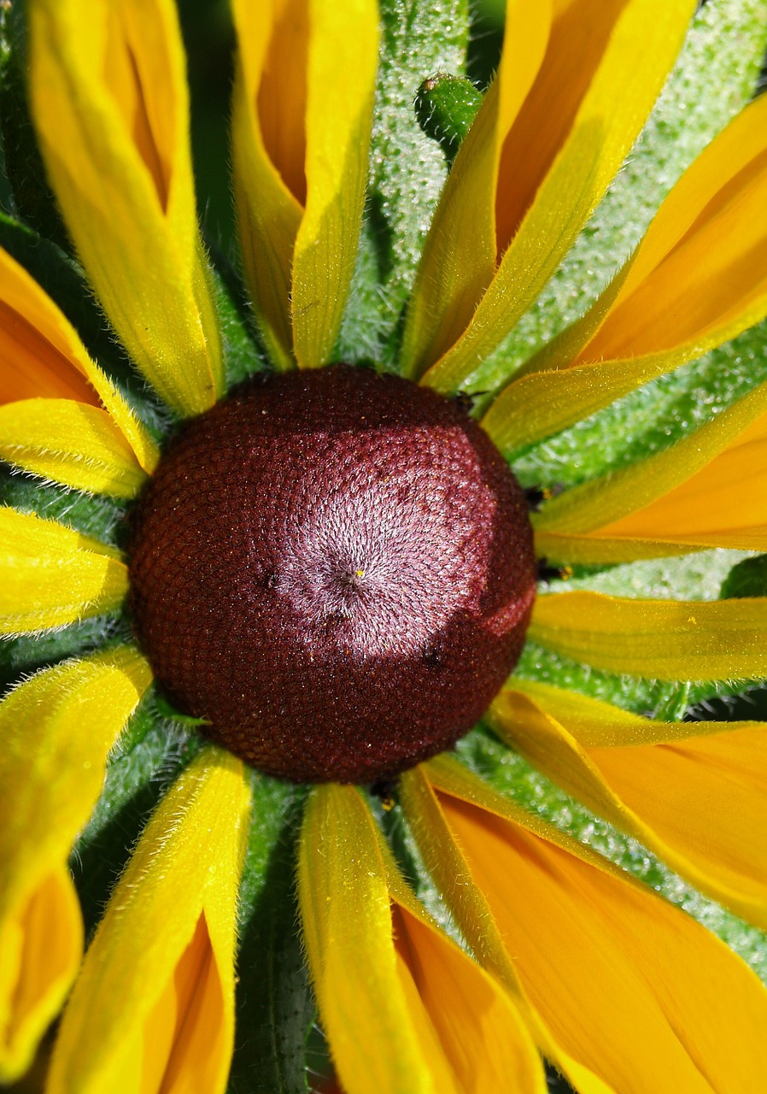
**Question:** Before I pick it up, is the fuzzy disc florets wider than 0.7 cm?
**Answer:** Yep.

**Question:** Give me the range from the camera to the fuzzy disc florets. Reply in plain English.
**Answer:** It's about 8.5 cm away.

